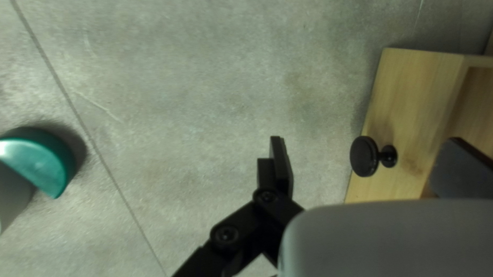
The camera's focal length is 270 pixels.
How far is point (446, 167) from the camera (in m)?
0.14
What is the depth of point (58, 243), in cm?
22.1
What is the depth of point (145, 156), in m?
0.21
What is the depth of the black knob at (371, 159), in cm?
20.2
